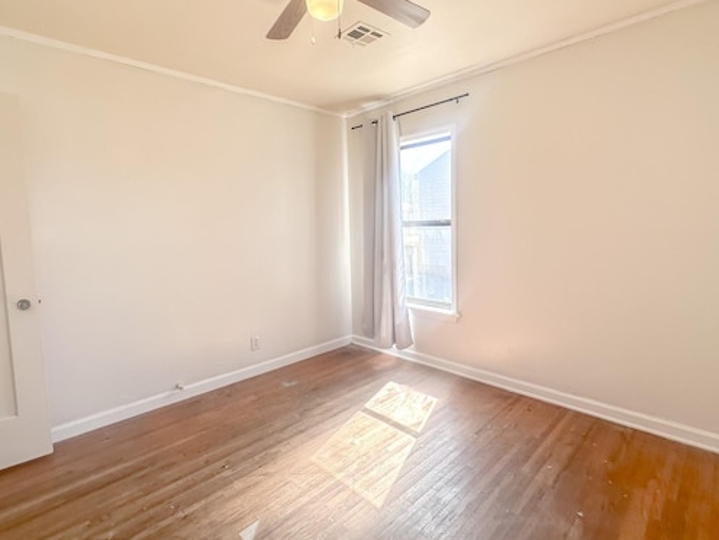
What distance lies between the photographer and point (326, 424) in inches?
99.5

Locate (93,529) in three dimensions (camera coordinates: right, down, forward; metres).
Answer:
(-1.20, 1.17, 1.75)

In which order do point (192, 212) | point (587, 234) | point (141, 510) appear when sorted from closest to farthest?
point (141, 510), point (587, 234), point (192, 212)

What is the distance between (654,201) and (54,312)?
377cm

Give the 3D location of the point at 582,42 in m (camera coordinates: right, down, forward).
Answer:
(1.47, -1.49, 2.30)

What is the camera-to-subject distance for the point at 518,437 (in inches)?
90.0

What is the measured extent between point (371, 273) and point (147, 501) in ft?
7.98

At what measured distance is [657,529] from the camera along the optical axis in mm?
1590

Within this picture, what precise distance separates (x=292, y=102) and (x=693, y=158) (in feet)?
10.1

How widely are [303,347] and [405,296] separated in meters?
1.16

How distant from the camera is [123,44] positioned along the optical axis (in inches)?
91.6

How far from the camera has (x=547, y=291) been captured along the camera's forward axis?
2.63 m

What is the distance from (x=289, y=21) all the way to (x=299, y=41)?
0.68 metres

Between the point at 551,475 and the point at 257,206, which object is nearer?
the point at 551,475

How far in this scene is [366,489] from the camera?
191 cm

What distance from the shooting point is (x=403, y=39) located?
7.55 ft

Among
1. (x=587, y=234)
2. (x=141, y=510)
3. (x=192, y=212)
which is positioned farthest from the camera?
(x=192, y=212)

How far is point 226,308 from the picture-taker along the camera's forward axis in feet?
10.4

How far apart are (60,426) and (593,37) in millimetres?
4231

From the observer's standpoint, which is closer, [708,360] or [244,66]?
[708,360]

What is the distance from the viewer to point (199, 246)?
2.98m

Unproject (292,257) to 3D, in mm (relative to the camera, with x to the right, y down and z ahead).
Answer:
(-649, -128, 3604)

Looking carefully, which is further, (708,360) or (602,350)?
(602,350)
